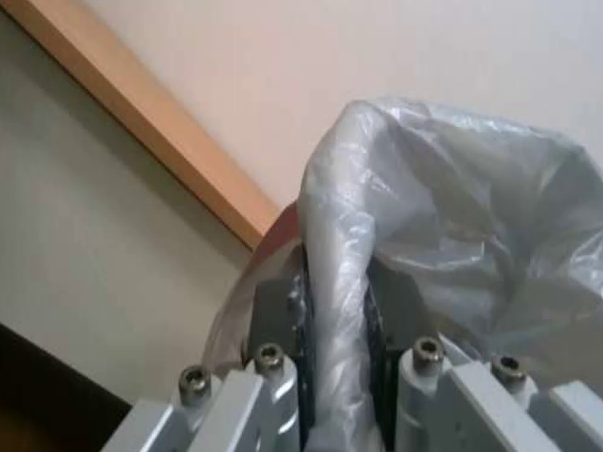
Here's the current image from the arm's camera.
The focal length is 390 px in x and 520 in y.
The distance from the camera to the spot at pixel (452, 46) is 0.52 m.
Measured from the camera, the farther of the spot at pixel (251, 35) and the spot at pixel (362, 211) is the spot at pixel (251, 35).
Comparing how far the spot at pixel (481, 167) and the spot at pixel (104, 215) are from the camera, the nearer is the spot at pixel (481, 167).
